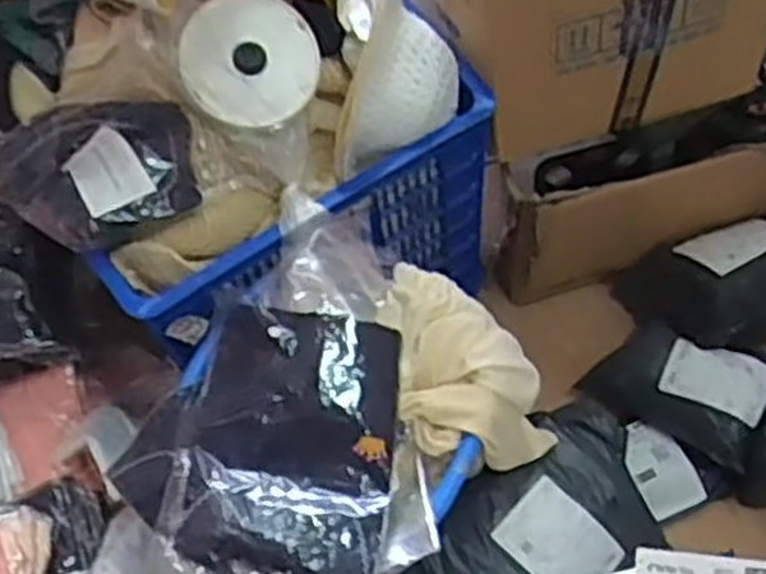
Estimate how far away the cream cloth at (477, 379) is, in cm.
108.3
